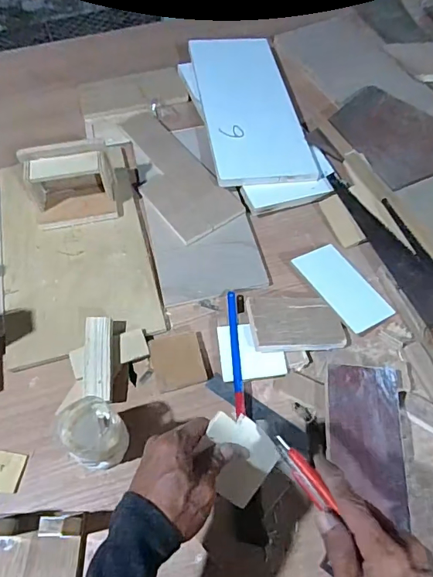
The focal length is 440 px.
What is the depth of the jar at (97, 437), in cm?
50.8
